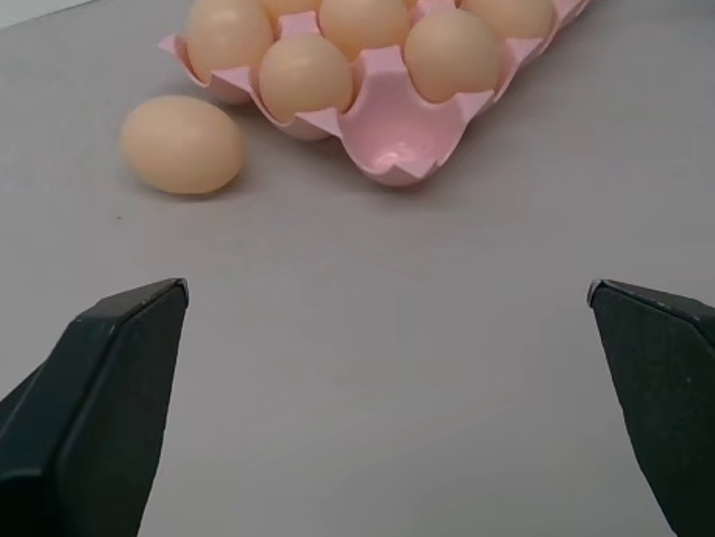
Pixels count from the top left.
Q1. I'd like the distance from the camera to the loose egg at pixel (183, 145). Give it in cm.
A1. 22.4cm, roughly.

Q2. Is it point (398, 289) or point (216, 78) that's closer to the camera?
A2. Point (398, 289), it seems.

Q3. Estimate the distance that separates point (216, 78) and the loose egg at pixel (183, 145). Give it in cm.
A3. About 4.1cm, straight-line.

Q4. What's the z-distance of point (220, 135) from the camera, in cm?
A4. It's 22.8cm away.

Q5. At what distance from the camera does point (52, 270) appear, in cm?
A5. 21.5cm from the camera.

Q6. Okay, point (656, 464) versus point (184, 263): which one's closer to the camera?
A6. Point (656, 464), I think.

